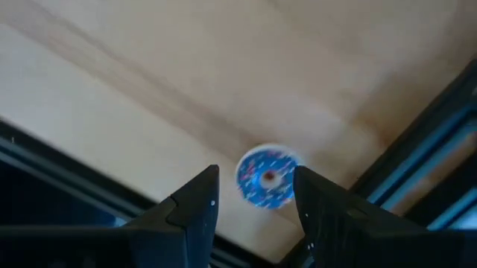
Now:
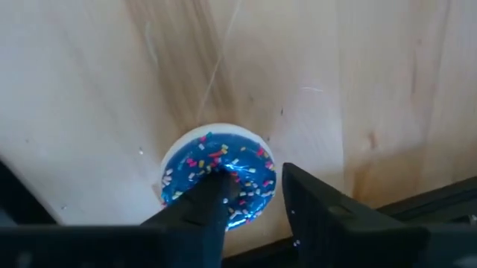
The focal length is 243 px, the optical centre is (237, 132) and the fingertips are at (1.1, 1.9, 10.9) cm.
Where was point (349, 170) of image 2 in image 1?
[352, 120]
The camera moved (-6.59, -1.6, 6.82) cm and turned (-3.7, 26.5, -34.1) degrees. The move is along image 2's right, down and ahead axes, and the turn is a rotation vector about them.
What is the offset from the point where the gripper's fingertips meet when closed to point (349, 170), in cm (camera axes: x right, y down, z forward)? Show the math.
Same point in image 1: (352, 120)
Lens distortion: small
With the camera's turn undone = (352, 120) rotated by (3.7, -26.5, 34.1) degrees = (231, 136)
Parallax in x = 231 − 349 = -118 px
Pixels from centre = 231 − 237 = -6 px
Depth = (focal length × move right − pixels from centre × move ahead) ÷ parallax = (243 × (-6.59) − (-6) × 6.82) ÷ (-118) = (-1601.37 − (-40.92)) ÷ (-118) = -1560.45 ÷ (-118) = 13.2 cm
Right of the camera = (x − centre x) × depth ÷ focal length = (349 − 237) × 13.2 ÷ 243 = 6.1 cm
Down from the camera = (y − centre y) × depth ÷ focal length = (170 − 132) × 13.2 ÷ 243 = 2.1 cm
From the fingertips = (right, down, depth) − fingertips = (6.1, 2.1, 13.2) − (1.1, 1.9, 10.9) = (5.0, 0.2, 2.3) cm
Between the fingers? no
